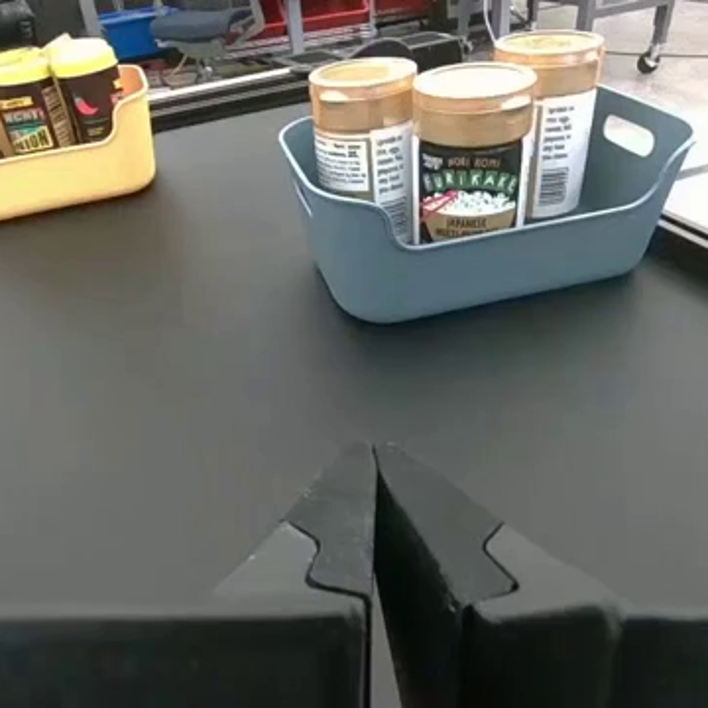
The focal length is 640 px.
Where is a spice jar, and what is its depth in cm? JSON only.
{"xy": [472, 97], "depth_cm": 28.5}
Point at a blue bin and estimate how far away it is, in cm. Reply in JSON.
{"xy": [398, 282], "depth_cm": 31.9}
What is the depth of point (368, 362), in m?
0.319
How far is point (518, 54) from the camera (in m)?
0.343
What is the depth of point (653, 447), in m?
0.256
